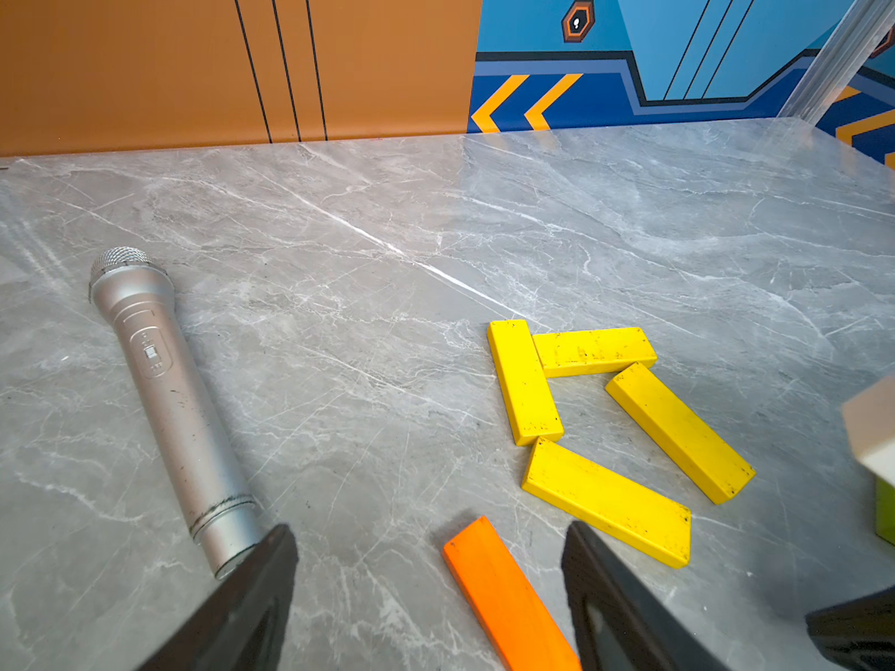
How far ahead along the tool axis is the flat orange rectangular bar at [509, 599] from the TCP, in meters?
For the fingertips to be even with the flat orange rectangular bar at [509, 599], the arm must advance 0.049 meters.
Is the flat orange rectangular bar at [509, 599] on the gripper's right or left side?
To reach the flat orange rectangular bar at [509, 599], the hand has to go right.
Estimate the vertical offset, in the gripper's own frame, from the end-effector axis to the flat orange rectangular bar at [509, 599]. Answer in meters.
For the arm to point straight at the flat orange rectangular bar at [509, 599], its up/down shift in the gripper's own frame is 0.112 meters down.
